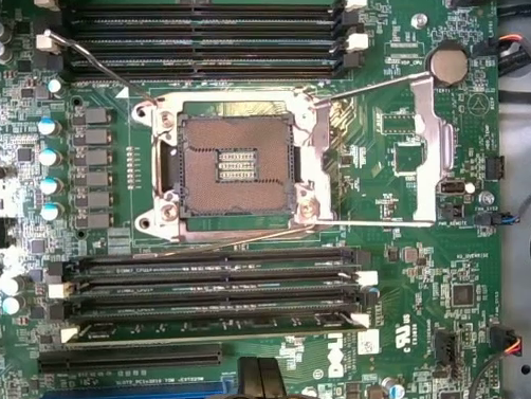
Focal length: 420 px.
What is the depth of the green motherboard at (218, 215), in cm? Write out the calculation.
Physical size ≈ 25.7 cm
Opposite edges: (9, 223), (496, 206)
Apparent size = √((496 − 9)² + (223 − 206)²) = 487 px
Depth = focal length × physical size ÷ apparent size = 420 × 25.7 ÷ 487 = 22.2 cm
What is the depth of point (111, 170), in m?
0.212
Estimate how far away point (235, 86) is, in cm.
21.5
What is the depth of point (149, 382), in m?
0.215
